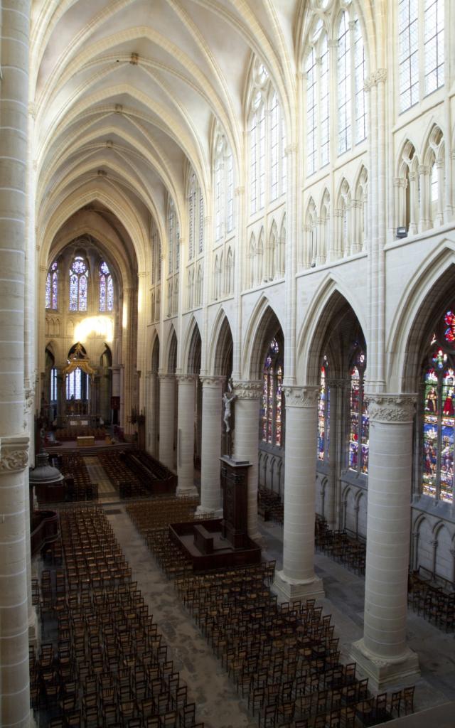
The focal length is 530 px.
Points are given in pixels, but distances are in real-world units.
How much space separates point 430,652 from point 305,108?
645 inches

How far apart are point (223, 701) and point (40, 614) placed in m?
6.55

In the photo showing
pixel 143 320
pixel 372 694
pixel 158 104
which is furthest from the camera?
pixel 143 320

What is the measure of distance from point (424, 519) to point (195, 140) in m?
19.6

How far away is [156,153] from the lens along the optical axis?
99.8ft

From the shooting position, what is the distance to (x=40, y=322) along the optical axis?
42.0 metres

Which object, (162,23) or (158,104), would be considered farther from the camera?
(158,104)

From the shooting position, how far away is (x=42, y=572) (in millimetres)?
17953

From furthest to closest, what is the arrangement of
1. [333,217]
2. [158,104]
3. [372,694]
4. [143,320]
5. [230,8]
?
[143,320] > [158,104] > [230,8] > [333,217] > [372,694]

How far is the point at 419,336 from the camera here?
12.6m

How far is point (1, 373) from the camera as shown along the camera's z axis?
740 centimetres

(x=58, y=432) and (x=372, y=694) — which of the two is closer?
(x=372, y=694)

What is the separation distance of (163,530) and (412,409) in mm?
13974

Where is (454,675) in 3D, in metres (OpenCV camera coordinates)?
(5.38, 7.39, 12.66)

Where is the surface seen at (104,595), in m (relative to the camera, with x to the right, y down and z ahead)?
(-3.62, 6.80, 15.68)

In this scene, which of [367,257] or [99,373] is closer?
[367,257]

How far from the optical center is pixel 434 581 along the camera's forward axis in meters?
17.6

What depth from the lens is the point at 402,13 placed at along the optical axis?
12.9 meters

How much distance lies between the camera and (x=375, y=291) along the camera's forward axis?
13062 millimetres

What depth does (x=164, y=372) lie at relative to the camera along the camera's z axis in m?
35.5

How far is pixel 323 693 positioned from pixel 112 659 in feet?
16.4

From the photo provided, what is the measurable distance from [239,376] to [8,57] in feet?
51.7

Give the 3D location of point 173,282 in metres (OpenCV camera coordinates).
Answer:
(-3.46, -5.24, 34.38)
